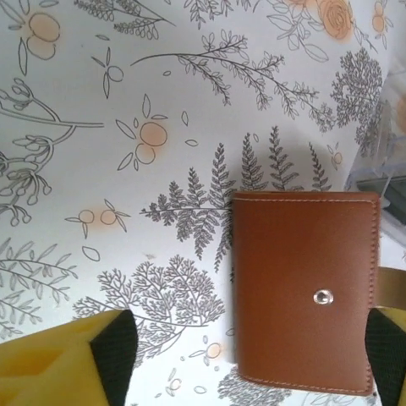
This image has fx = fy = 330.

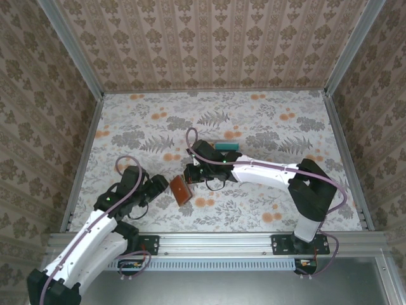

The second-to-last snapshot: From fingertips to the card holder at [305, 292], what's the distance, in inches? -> 2.9
